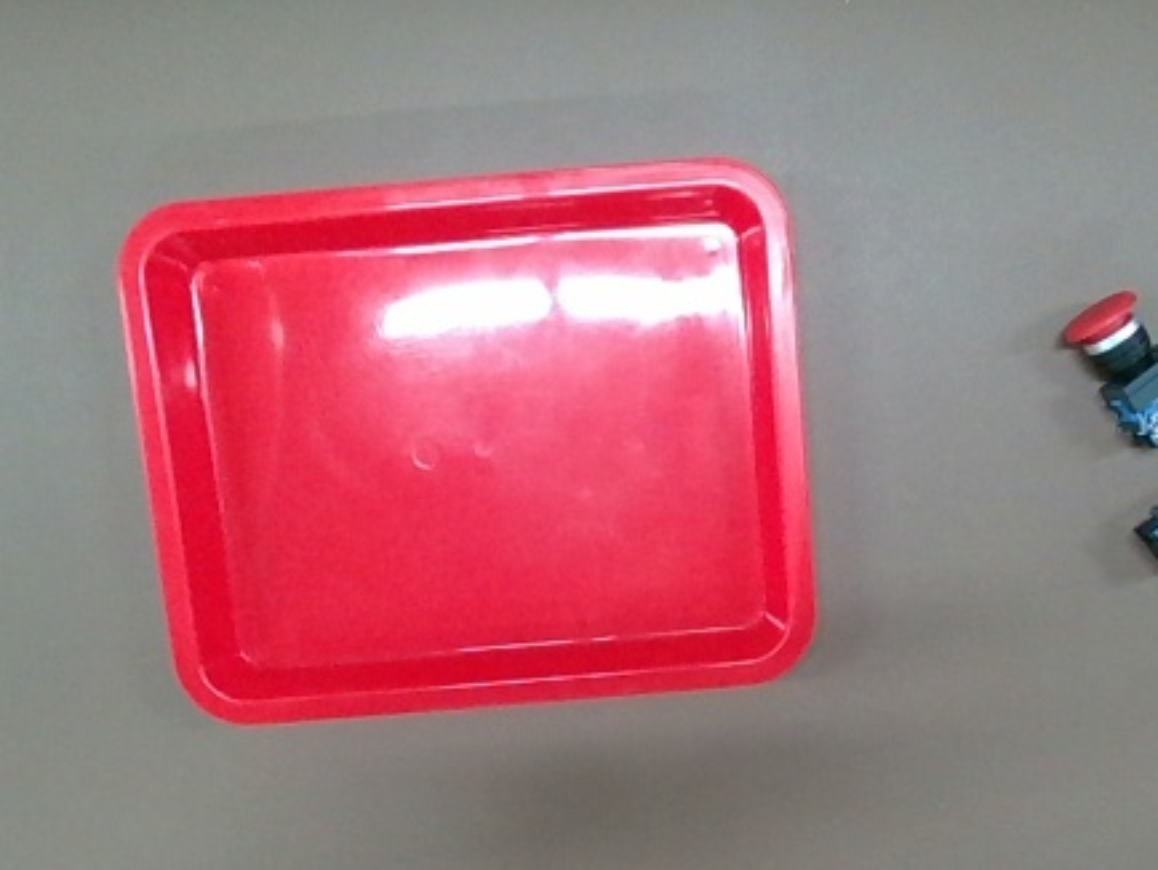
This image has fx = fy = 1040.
Hey, how wide's the red tray near (476, 425)?
=> about 32.7 cm
